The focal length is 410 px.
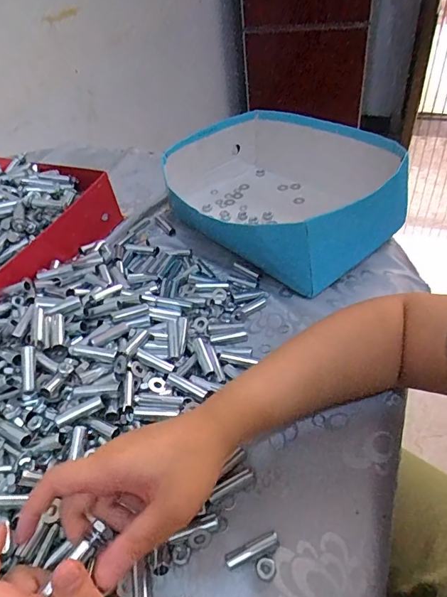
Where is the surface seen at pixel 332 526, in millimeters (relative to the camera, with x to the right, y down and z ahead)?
(81, 169, 306)

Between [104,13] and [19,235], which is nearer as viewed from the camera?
[19,235]

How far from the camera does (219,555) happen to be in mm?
299

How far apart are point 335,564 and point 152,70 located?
50.13 inches

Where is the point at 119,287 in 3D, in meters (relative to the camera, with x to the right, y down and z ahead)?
(-0.112, -0.012, 0.447)

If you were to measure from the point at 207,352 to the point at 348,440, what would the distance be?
0.151 metres

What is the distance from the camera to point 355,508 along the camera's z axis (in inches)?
12.33

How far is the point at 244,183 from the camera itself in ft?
2.208

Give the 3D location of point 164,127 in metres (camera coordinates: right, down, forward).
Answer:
(-0.199, -0.578, 1.398)

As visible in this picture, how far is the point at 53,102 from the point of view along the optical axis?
3.544ft

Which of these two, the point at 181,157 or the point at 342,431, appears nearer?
the point at 342,431

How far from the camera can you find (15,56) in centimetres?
96.7

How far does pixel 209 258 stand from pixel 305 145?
246 mm

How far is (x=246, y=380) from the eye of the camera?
309 mm

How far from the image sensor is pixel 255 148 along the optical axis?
0.669 meters

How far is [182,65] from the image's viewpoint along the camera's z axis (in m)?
1.124

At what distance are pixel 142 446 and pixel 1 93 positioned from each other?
41.35 inches

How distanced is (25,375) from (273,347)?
0.777ft

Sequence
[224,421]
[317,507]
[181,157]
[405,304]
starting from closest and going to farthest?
[224,421]
[317,507]
[405,304]
[181,157]

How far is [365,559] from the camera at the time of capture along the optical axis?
0.953 ft

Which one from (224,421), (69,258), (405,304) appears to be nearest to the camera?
(224,421)

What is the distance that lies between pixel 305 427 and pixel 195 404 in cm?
10.0
